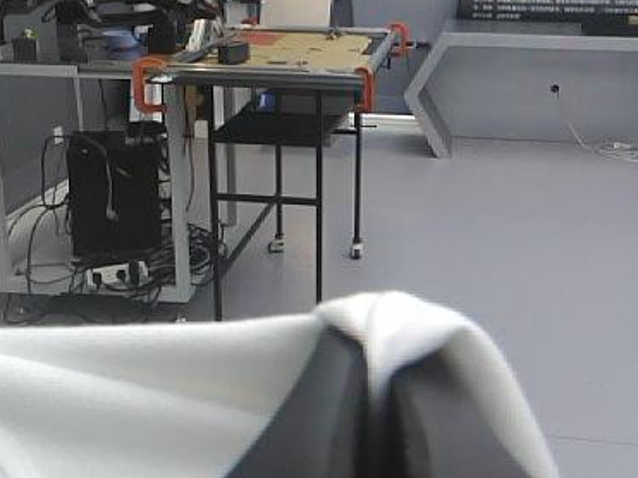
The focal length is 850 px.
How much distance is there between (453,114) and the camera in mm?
3864

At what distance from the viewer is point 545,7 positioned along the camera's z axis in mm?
3592

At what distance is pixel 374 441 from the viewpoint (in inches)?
4.34

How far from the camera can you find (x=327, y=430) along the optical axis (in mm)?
91

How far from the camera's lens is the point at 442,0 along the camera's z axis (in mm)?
3734

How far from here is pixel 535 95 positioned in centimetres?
377.7

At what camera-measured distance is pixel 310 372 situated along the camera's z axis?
0.344 feet

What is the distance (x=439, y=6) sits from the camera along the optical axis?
3.744 meters

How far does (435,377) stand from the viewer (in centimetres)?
10.3
